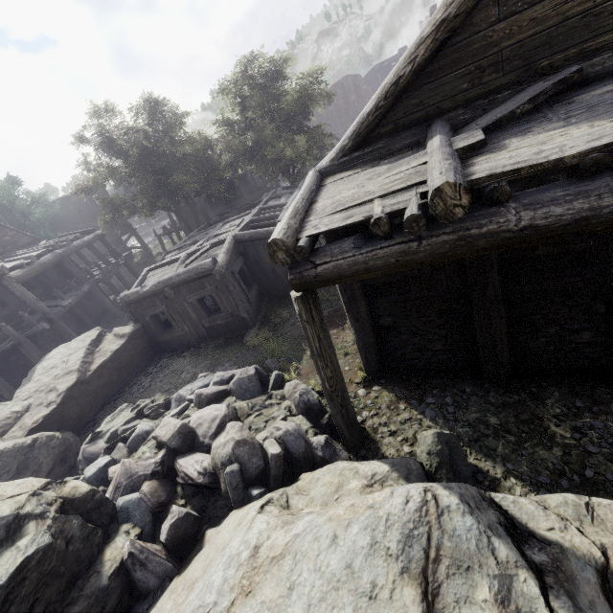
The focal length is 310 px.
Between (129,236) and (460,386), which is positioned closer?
(460,386)

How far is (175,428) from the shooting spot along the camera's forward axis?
6.36m

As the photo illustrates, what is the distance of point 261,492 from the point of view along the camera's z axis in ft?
16.9

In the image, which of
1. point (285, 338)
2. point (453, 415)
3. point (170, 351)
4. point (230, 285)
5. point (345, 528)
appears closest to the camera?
point (345, 528)

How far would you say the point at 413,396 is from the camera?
22.2ft

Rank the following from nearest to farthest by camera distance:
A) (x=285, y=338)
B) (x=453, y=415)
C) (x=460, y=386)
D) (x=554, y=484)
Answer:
1. (x=554, y=484)
2. (x=453, y=415)
3. (x=460, y=386)
4. (x=285, y=338)

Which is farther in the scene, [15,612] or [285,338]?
[285,338]

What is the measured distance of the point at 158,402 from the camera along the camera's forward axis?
8.87 m

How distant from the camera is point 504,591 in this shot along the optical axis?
2.80 metres

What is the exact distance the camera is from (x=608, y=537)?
315cm

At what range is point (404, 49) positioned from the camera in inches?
2127

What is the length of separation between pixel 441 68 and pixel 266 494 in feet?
23.4

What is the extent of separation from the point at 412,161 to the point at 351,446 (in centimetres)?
513

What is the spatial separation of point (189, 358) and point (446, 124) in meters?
11.1

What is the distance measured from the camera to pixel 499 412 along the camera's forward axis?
5836 millimetres

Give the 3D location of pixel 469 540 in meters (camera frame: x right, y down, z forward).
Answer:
(1.65, 2.36, 3.09)

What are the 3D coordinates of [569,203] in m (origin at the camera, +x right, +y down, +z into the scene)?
(2.50, -0.98, 2.91)

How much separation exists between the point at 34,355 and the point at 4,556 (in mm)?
11893

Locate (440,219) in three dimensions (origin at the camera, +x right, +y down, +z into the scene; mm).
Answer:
(1493, -968, 3424)

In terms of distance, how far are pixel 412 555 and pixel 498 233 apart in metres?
3.38

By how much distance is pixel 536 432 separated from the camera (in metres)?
5.30

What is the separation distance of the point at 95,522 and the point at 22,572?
138 centimetres

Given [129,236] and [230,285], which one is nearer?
[230,285]
